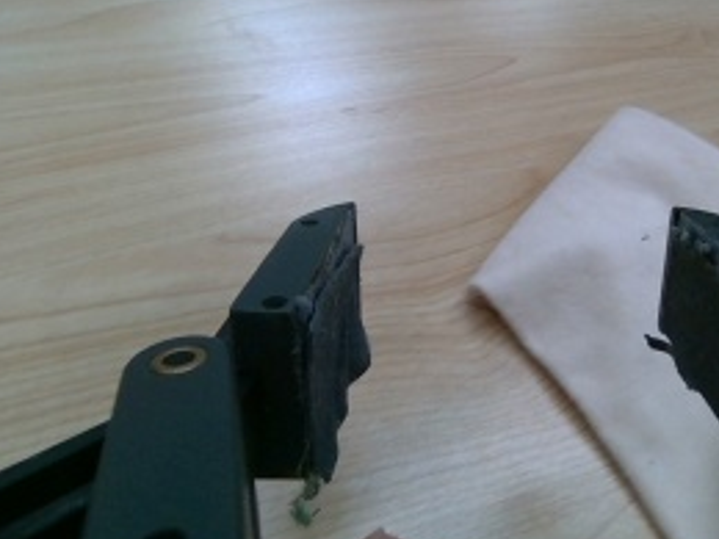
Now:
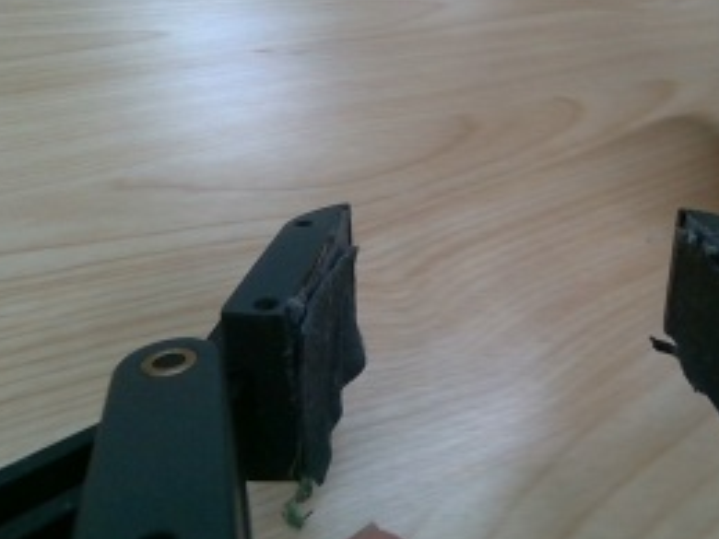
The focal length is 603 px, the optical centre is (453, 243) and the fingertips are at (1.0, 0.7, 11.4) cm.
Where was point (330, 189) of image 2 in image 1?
[405, 242]
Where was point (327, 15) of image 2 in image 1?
[408, 73]
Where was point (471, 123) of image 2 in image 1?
[540, 176]
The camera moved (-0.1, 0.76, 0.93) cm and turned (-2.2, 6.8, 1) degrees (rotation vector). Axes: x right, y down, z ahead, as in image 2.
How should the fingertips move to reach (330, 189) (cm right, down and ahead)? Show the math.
Match in image 1: (405, 242)
Lens distortion: small
Corrected for the turn = (405, 242) rotated by (2.2, -6.8, -1) degrees = (332, 220)
Shift in y = 220 - 189 = 31 px
Pixels from centre = 220 - 243 = -23 px
Depth = (focal length * move down - pixels from centre * move ahead) / shift = (603 * 0.76 - (-23) * 0.93) / 31 = (458.28 - (-21.39)) / 31 = 479.67 / 31 = 15.5 cm
Right of the camera = (x - centre x) * depth / focal length = (330 - 453) * 15.5 / 603 = -3.2 cm
Down from the camera = (y - centre y) * depth / focal length = (189 - 243) * 15.5 / 603 = -1.4 cm
From the fingertips = (right, down, depth) - fingertips = (-3.2, -1.4, 15.5) - (1.0, 0.7, 11.4) = (-4.2, -2.1, 4.1) cm
If I closed now, would that point be between the fingertips? no
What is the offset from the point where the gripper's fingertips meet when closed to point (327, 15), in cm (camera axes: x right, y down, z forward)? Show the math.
Match in image 1: (408, 73)
Lens distortion: small
Corrected for the turn = (408, 73) rotated by (2.2, -6.8, -1) degrees = (331, 46)
Shift in y = 46 - 15 = 31 px
Pixels from centre = 46 - 243 = -197 px
Depth = (focal length * move down - pixels from centre * move ahead) / shift = (603 * 0.76 - (-197) * 0.93) / 31 = (458.28 - (-183.21)) / 31 = 641.49 / 31 = 20.7 cm
Right of the camera = (x - centre x) * depth / focal length = (327 - 453) * 20.7 / 603 = -4.3 cm
Down from the camera = (y - centre y) * depth / focal length = (15 - 243) * 20.7 / 603 = -7.8 cm
From the fingertips = (right, down, depth) - fingertips = (-4.3, -7.8, 20.7) - (1.0, 0.7, 11.4) = (-5.3, -8.5, 9.3) cm
If I closed now, would that point be between the fingertips? no
